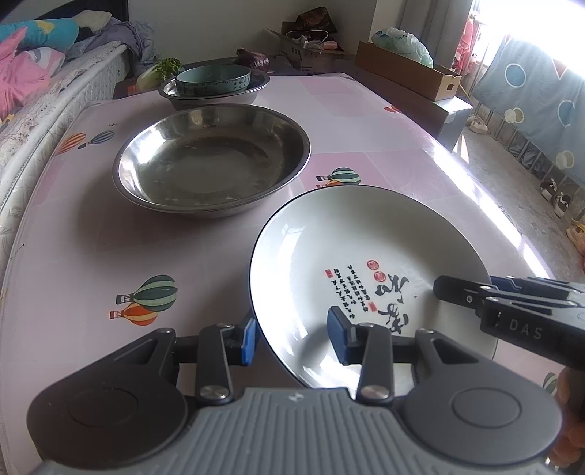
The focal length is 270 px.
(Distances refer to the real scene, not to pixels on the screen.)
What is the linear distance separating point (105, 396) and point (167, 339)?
34 mm

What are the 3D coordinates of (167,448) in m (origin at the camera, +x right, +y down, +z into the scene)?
(-0.026, 0.040, 0.039)

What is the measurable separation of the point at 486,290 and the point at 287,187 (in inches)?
7.75

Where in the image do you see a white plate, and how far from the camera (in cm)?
(366,238), 21.0 cm

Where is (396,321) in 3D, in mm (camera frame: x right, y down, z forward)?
(70, 51, 176)

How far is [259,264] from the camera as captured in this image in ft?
0.530

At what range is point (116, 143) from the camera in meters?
0.296

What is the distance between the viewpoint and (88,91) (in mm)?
585

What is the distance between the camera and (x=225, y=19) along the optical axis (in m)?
1.245

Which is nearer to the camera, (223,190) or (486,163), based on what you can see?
(223,190)

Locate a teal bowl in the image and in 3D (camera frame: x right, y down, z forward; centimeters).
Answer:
[214,82], at (-10.6, -22.0, 30.0)

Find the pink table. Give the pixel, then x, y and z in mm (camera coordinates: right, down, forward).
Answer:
(73, 238), at (-211, -10, 196)

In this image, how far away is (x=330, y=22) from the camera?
4.146 ft

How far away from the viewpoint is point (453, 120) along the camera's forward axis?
2.706 feet

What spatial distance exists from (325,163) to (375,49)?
90.5 cm

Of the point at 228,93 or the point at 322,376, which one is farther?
the point at 228,93

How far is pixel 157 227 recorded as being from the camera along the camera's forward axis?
0.705ft

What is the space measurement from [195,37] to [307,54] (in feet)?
2.442

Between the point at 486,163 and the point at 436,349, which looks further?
the point at 486,163

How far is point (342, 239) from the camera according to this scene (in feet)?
0.673

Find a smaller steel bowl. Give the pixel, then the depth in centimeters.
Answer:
[172, 93], 31.3 centimeters
